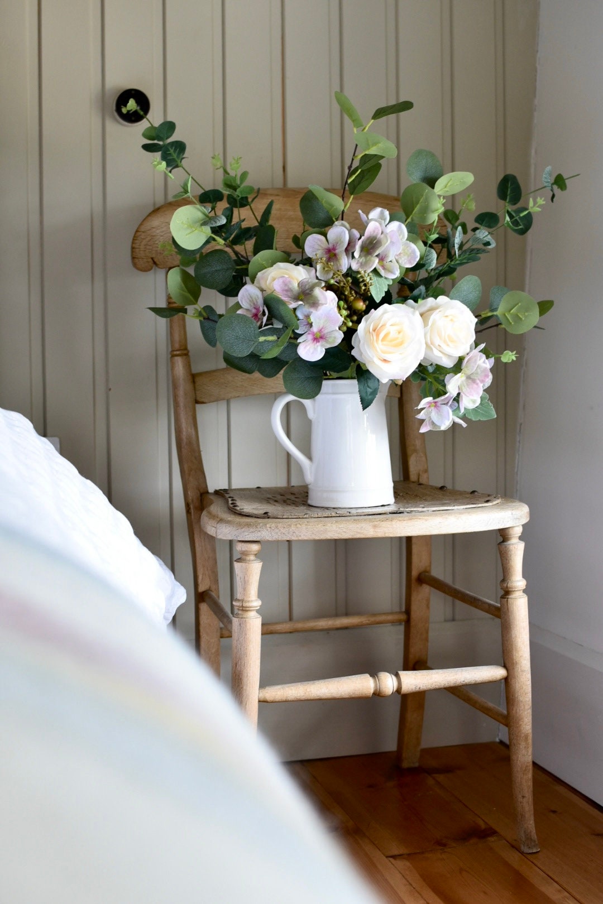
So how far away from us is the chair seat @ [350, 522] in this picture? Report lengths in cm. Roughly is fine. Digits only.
139
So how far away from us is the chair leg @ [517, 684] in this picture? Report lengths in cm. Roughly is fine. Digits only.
150
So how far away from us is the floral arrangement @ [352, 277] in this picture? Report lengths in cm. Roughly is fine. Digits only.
141
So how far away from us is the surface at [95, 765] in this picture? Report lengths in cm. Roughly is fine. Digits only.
62
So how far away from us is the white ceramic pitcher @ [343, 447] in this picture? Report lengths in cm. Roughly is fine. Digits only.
147
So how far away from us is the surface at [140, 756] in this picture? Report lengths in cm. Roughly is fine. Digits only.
62
